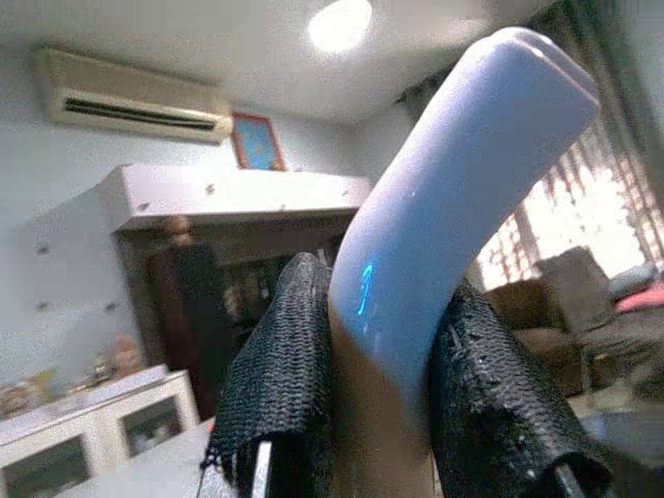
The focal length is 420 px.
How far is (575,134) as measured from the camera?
76 millimetres

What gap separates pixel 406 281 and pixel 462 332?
0.01 m

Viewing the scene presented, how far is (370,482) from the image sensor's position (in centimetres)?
7.4

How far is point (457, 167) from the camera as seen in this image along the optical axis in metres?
0.07

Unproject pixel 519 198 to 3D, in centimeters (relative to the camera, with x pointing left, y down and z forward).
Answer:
(-3.4, -0.9, 7.7)

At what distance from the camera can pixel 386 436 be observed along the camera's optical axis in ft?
0.23

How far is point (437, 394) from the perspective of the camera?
0.218 ft

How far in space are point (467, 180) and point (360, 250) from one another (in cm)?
2.1

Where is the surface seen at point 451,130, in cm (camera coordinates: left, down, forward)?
(-2.0, -2.0, 7.1)

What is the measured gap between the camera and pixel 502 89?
0.227ft

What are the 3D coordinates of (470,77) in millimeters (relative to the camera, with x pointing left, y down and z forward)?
(-24, -29, 73)

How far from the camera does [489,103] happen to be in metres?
0.07

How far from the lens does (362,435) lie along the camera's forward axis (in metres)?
0.07

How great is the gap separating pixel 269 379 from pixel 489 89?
0.189 feet

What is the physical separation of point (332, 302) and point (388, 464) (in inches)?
1.15

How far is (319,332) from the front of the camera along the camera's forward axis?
6.6 cm

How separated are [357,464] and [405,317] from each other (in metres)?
0.03
